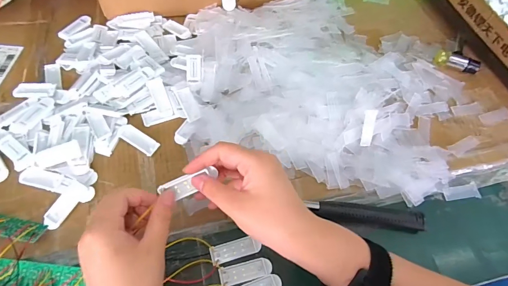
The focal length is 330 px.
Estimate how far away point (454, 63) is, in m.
0.519
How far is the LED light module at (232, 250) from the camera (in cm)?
37.7
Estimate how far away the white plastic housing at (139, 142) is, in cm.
43.3
